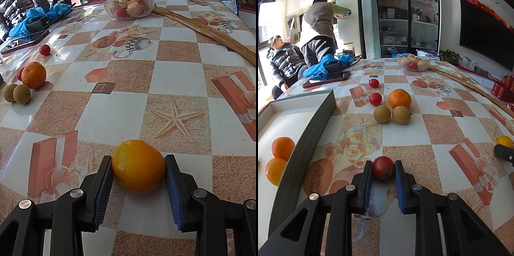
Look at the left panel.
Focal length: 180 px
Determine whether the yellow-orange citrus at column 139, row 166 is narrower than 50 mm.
yes

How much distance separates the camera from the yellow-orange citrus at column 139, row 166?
roughly 100 mm

